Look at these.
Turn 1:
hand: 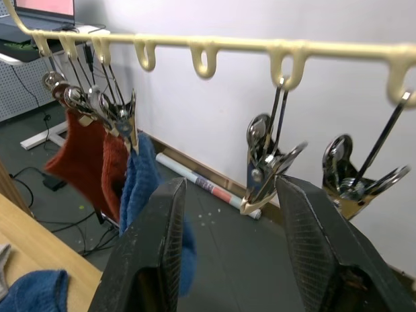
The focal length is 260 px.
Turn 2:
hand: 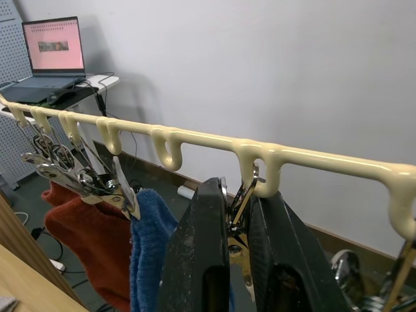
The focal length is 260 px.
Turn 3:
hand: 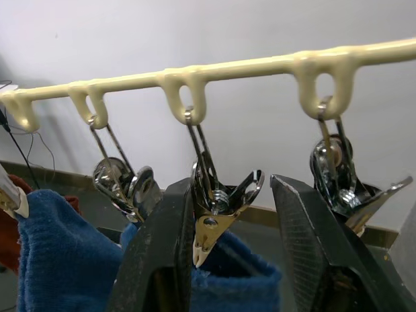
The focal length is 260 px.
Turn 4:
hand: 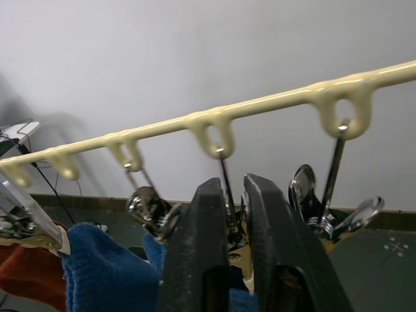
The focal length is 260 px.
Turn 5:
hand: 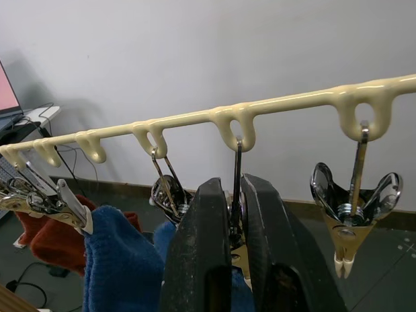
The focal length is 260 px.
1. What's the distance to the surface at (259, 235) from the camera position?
6.9 cm
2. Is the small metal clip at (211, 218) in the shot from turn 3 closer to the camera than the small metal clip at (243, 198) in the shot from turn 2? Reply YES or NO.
NO
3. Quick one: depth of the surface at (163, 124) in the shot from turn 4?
10.9 cm
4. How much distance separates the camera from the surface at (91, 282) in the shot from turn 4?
15.0 cm
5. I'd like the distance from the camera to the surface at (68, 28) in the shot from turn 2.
111.7 cm
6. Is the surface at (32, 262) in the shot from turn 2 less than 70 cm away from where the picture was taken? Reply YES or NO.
YES
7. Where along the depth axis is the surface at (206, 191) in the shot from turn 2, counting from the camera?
8.0 cm
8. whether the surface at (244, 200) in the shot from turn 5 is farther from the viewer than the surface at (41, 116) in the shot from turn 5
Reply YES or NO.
NO
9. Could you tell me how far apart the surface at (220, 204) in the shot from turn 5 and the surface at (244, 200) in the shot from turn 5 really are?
1.8 cm
